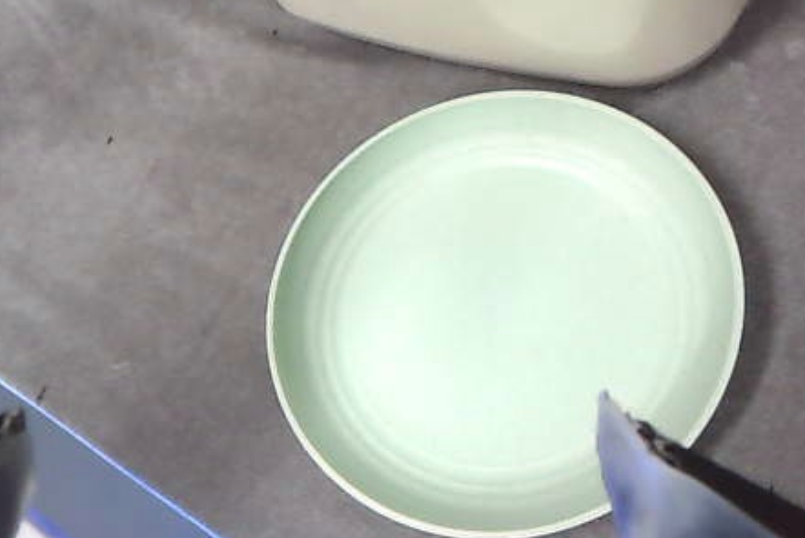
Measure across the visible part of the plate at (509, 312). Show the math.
Real size ≈ 19.9 cm
Opposite edges: (318, 465), (689, 159)
Size in the image = √((689 - 318)² + (465 - 159)²) = 481 px
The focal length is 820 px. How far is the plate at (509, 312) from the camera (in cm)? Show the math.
Distance = focal length × real size / size in the image = 820 × 19.9 / 481 = 33.9 cm
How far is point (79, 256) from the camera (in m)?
0.473
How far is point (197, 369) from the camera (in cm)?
41.6
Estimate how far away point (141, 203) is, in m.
0.471
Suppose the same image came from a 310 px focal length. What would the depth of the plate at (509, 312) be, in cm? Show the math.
Distance = focal length × real size / size in the image = 310 × 19.9 / 481 = 12.8 cm
